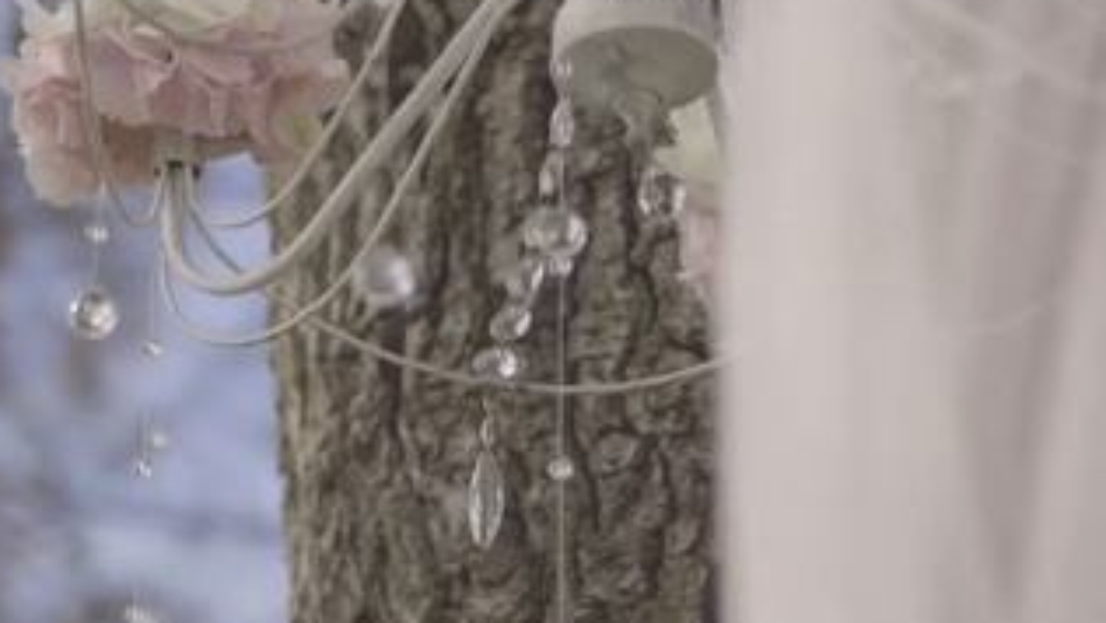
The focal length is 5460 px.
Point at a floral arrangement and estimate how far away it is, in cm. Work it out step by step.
Position in the image: (169, 68)
Edges: (12, 103), (341, 15)
Size in pixels = √((341 − 12)² + (103 − 15)²) = 341 px
Physical size ≈ 13.3 cm
Distance = focal length × physical size ÷ size in pixels = 5460 × 13.3 ÷ 341 = 213.0 cm
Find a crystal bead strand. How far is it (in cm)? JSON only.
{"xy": [558, 260], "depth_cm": 204.6}
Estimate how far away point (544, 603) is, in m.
2.505
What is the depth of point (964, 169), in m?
1.575
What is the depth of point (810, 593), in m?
1.554
